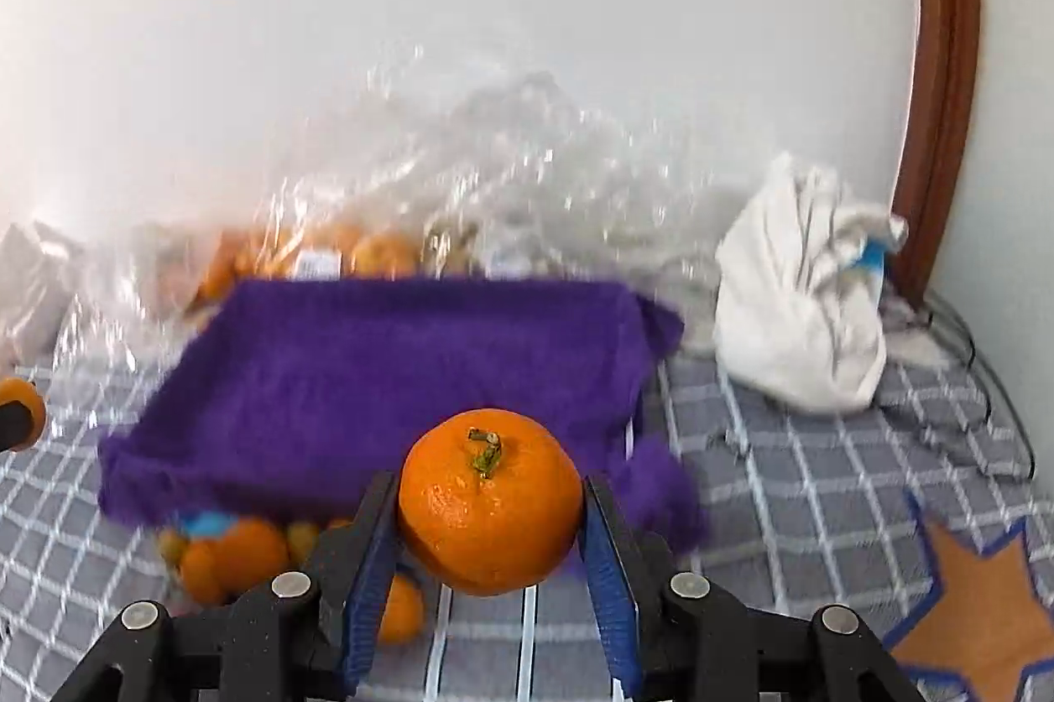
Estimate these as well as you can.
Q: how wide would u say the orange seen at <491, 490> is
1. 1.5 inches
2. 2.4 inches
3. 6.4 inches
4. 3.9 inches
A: 1. 1.5 inches
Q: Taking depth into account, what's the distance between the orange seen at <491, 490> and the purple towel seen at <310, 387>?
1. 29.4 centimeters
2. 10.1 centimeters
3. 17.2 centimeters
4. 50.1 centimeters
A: 1. 29.4 centimeters
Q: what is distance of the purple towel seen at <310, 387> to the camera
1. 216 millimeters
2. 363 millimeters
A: 2. 363 millimeters
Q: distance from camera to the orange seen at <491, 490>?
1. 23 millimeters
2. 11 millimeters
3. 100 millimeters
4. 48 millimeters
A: 3. 100 millimeters
